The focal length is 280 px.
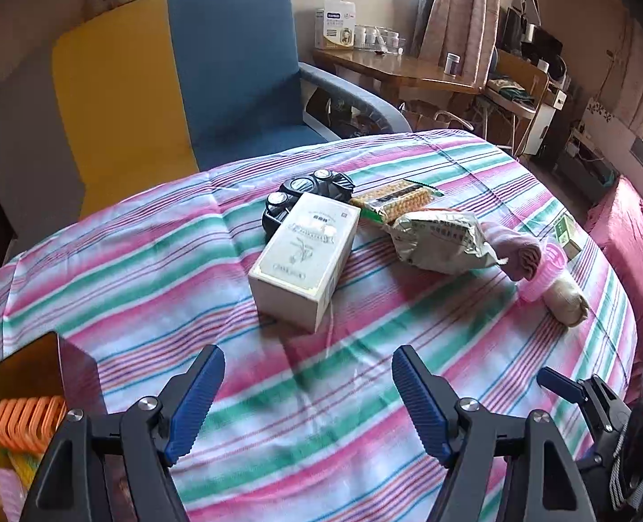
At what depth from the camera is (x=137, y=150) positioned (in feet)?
2.081

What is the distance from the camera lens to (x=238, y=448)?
14.7cm

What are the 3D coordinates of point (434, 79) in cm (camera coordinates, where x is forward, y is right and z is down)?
(71.3, 38.1, -60.3)

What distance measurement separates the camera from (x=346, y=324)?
0.706ft

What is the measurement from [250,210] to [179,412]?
0.796 feet

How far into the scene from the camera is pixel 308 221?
0.211 metres

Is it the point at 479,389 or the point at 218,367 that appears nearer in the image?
the point at 218,367

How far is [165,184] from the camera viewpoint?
0.308 meters

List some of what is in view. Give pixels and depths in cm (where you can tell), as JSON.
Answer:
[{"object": "white box", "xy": [305, 256], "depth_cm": 19.1}, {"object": "cracker packet", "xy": [396, 198], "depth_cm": 26.6}, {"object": "black gadget", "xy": [297, 186]}, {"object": "wooden side table", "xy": [403, 68], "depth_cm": 75.7}, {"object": "crumpled bag", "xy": [441, 240], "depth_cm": 21.3}, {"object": "gold container", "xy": [23, 377]}]

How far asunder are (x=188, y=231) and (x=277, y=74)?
0.706 m

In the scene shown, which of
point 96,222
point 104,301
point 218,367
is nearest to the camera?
point 218,367

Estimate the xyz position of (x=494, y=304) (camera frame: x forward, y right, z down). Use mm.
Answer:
(233, 172, 41)

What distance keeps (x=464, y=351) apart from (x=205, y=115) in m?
0.836

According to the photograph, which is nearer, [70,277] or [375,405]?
[375,405]

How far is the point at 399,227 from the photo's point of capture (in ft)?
0.734

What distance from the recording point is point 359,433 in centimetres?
16.1

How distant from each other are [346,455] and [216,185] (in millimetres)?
308

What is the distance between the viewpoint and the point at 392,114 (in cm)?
53.0
